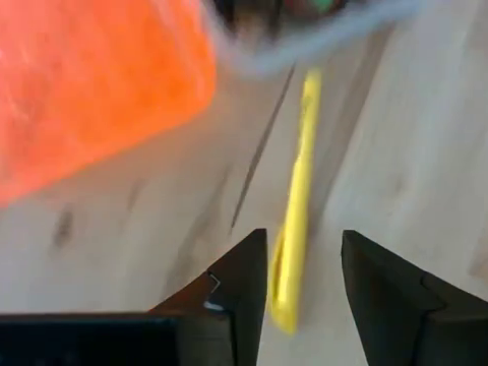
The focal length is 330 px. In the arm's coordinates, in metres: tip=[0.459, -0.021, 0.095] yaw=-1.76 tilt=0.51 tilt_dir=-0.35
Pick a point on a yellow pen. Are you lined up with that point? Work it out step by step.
Yellow pen: pixel (296, 203)
Spot straight below the gripper: (281, 240)
Error right in the picture ≈ 0.008 m
Error up in the picture ≈ 0.021 m
Picture right, in the arm's axes = (cos(yaw), sin(yaw)) = (cos(-1.76), sin(-1.76)) = (-0.188, -0.982)
Picture up, in the arm's axes = (-sin(yaw), cos(yaw)) = (0.982, -0.188)
Move = error right × picture right + error up × picture up = 0.008 × (-0.188, -0.982) + 0.021 × (0.982, -0.188) = (0.019, -0.012) m
New position = tip + move = (0.459, -0.021) + (0.019, -0.012) = (0.478, -0.033) m
Distance to move = √(0.019² + (-0.012)²) = 0.022 m
Lined up (within 0.02 m)? 0.022 ≥ 0.02, so no
